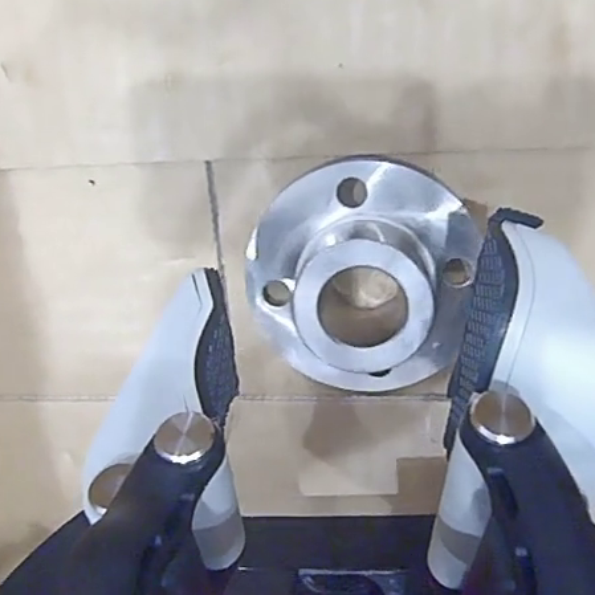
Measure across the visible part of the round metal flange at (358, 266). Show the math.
Physical size ≈ 5.6 cm
Opposite edges: (337, 387), (379, 156)
Size in pixels = √((379 − 337)² + (387 − 156)²) = 235 px
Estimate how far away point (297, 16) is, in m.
0.135
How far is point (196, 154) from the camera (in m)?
0.148
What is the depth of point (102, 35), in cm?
14.1
